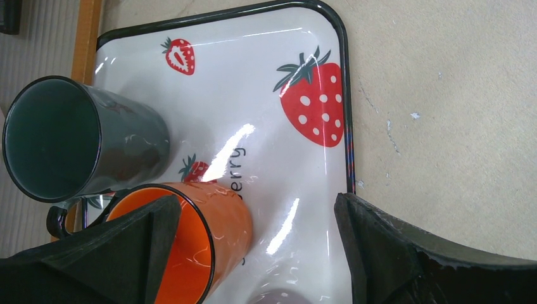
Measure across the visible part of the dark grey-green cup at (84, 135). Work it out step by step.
Physical size ≈ 8.2 cm
Edge pixels: (74, 81), (95, 194)
Apparent size = sqrt((95 - 74)^2 + (194 - 81)^2) = 115 px
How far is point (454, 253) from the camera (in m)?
0.07
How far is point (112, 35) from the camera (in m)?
0.27
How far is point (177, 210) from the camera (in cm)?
14.8
